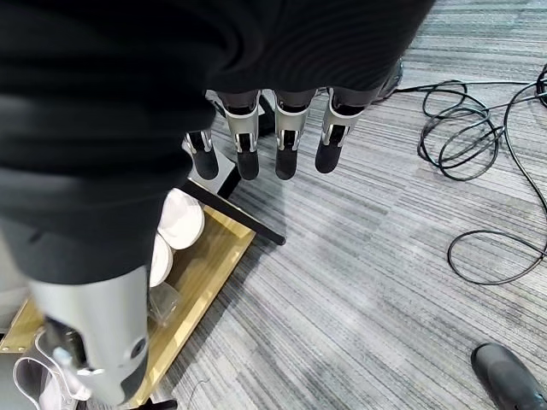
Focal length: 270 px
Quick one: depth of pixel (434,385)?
I'd say 491 mm.

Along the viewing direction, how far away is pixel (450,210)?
Its depth is about 583 mm.

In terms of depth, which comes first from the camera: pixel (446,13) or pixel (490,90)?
Pixel (490,90), by the look of it.

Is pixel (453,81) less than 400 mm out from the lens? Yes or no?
no

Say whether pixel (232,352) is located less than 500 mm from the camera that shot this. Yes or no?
no

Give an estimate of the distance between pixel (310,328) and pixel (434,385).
I'd say 254 mm.

